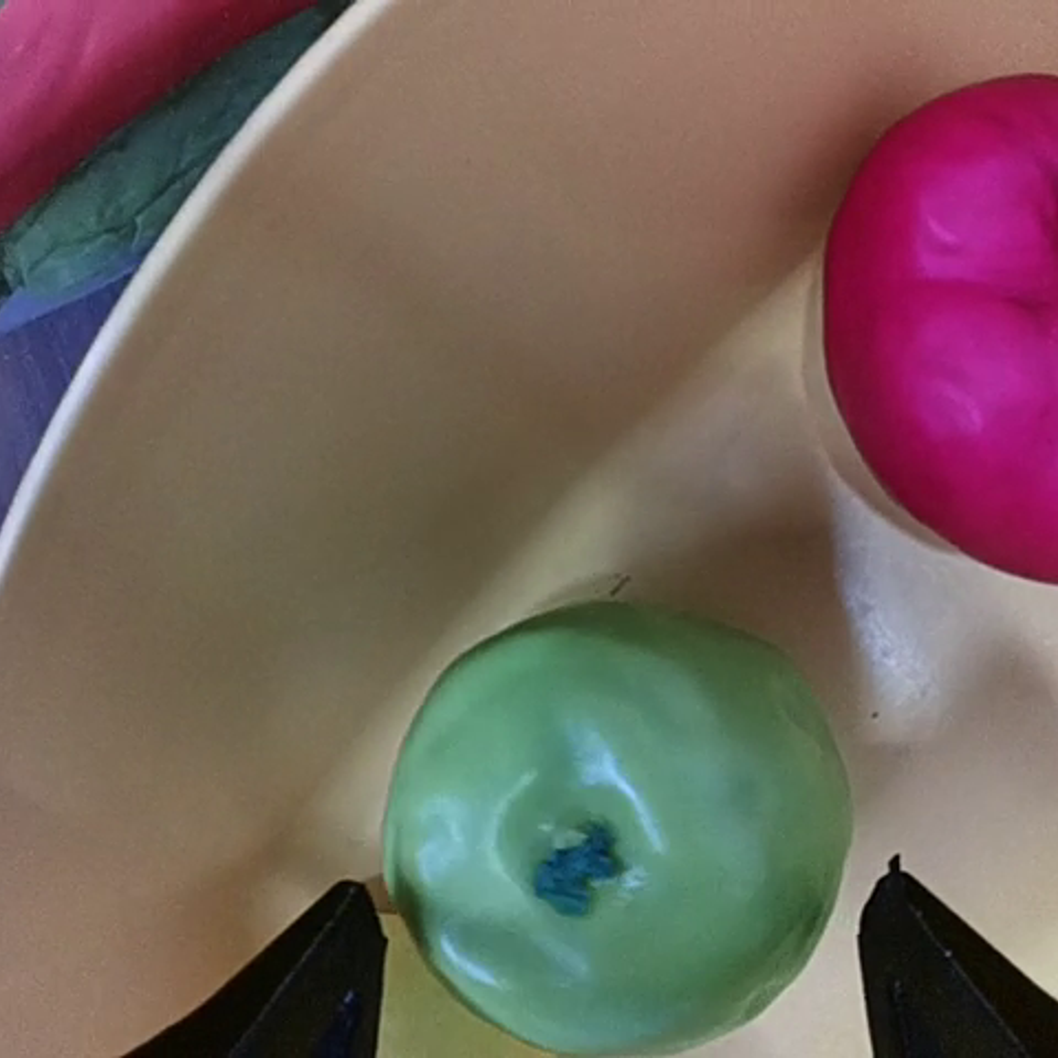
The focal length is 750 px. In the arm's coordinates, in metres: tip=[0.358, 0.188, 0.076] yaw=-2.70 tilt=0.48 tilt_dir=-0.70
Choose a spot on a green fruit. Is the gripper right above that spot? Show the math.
Green fruit: at (616, 821)
Spot straight below the gripper: (622, 924)
Error right in the image: about 0.001 m
Error up in the image: about 0.018 m
Image right, in the arm's axes = (cos(yaw), sin(yaw)) = (cos(-2.70), sin(-2.70)) = (-0.904, -0.427)
Image up, in the arm's axes = (-sin(yaw), cos(yaw)) = (0.427, -0.904)
Move = error right * image right + error up * image up = 0.001 * (-0.904, -0.427) + 0.018 * (0.427, -0.904) = (0.007, -0.017) m
New position = tip + move = (0.358, 0.188) + (0.007, -0.017) = (0.365, 0.171) m
Length of the move = sqrt(0.007^2 + (-0.017)^2) = 0.018 m
Lined up (within 0.02 m)? 0.018 < 0.02, so yes
